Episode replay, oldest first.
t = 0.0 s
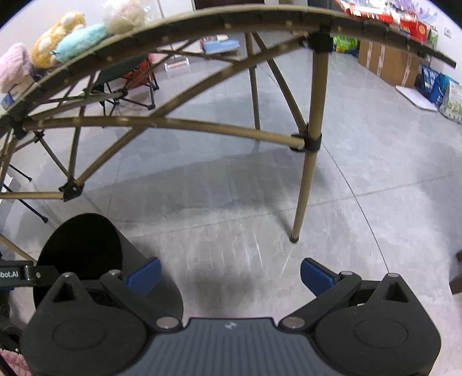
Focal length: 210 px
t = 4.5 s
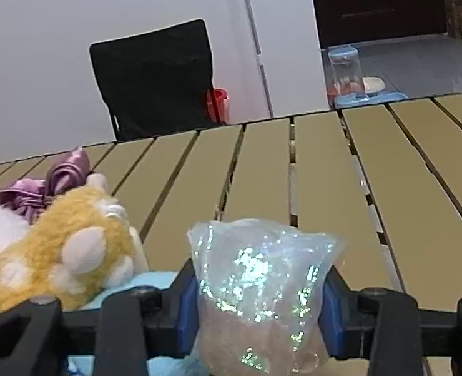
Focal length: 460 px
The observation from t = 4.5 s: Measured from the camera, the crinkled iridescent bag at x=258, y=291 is 4.7 inches away.
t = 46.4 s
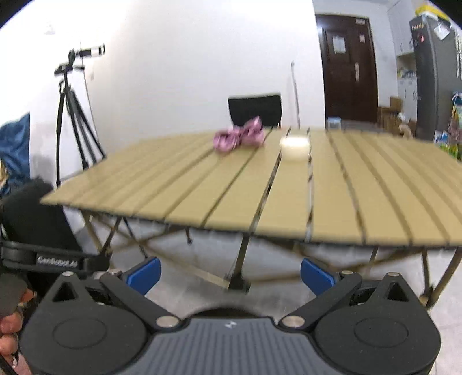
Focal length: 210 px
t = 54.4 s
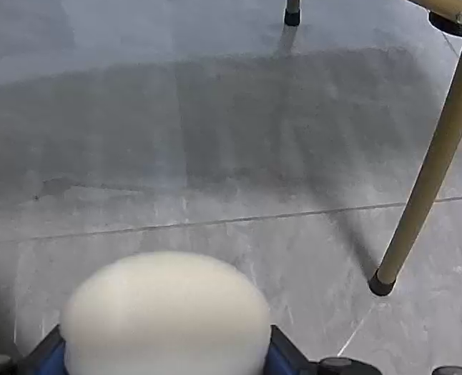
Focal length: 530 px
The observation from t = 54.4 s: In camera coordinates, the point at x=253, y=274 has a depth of 19.7 inches.
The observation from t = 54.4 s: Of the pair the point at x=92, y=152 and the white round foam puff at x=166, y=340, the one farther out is the point at x=92, y=152.
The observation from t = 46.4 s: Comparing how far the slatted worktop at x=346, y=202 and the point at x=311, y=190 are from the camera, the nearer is the slatted worktop at x=346, y=202.
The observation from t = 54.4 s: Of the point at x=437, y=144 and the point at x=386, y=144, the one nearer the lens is the point at x=437, y=144.
